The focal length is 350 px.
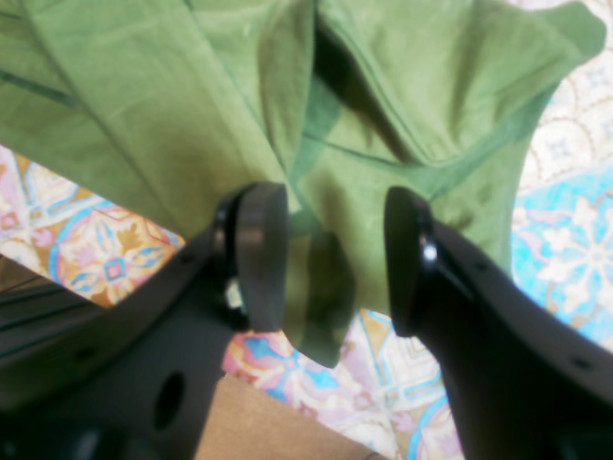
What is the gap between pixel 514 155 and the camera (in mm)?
179

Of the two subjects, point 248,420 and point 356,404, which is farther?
point 248,420

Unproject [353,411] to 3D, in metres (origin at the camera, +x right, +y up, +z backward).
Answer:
(0.028, -0.107, -0.203)

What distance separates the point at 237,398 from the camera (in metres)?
0.935

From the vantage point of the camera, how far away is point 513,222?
0.186 meters

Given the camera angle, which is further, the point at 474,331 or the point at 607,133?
the point at 607,133

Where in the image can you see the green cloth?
(323, 280)

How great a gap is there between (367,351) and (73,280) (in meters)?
0.187

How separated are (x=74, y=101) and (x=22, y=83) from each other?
37 mm

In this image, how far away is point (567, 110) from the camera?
0.179 m

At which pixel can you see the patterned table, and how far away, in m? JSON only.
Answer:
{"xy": [610, 255], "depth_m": 0.178}

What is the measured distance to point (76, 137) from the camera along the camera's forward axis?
225 millimetres

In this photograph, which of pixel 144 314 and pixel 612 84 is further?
pixel 612 84

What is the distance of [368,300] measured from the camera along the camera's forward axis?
0.181 m

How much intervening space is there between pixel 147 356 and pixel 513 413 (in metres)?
0.066

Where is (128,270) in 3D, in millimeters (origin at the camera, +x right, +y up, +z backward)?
(-108, -25, -221)

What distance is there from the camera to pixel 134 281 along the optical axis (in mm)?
220

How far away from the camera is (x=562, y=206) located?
7.14 inches

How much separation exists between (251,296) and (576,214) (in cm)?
18.6
